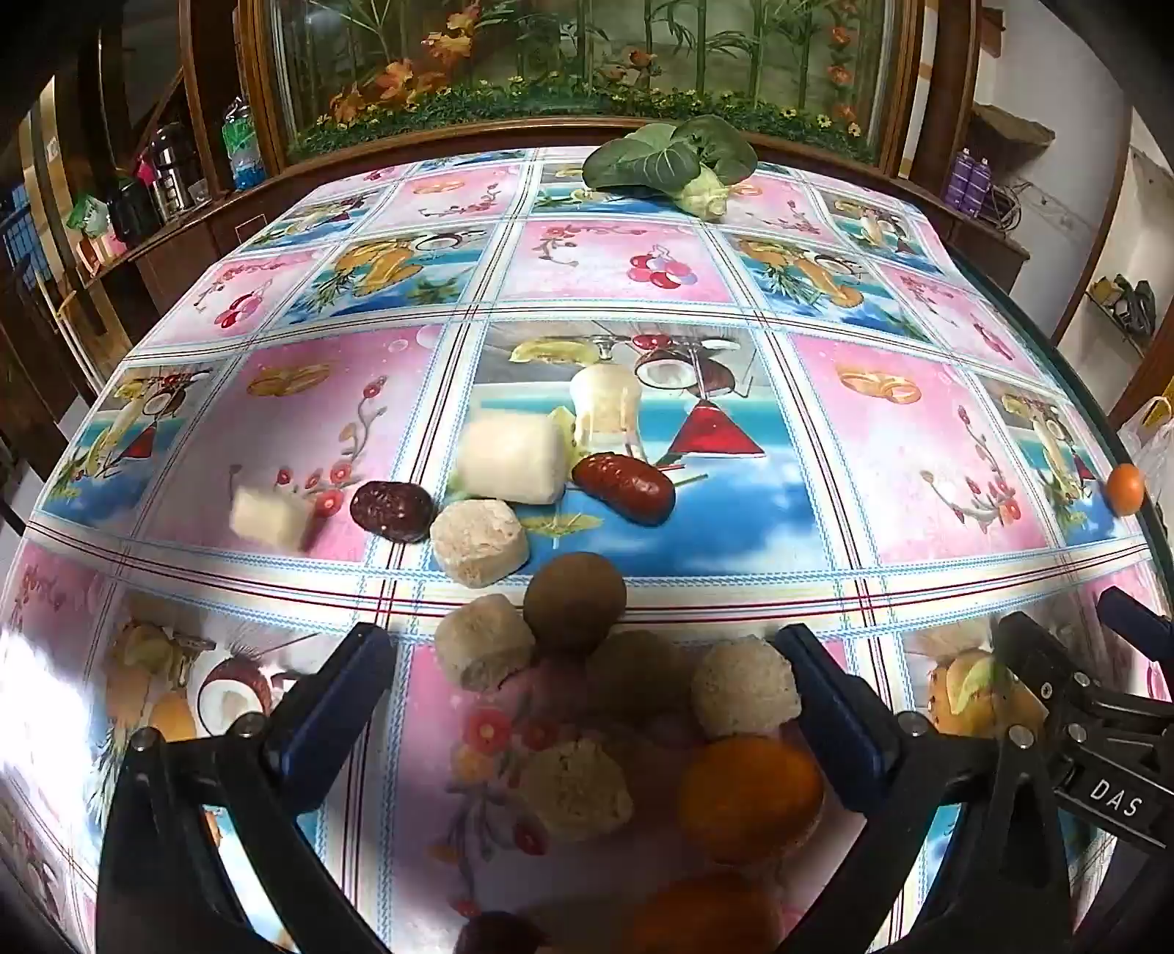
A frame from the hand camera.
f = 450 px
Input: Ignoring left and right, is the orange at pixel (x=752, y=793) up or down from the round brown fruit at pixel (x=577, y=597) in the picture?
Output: Down.
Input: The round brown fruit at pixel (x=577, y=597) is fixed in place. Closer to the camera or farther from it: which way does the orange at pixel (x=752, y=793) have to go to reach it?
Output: Farther.
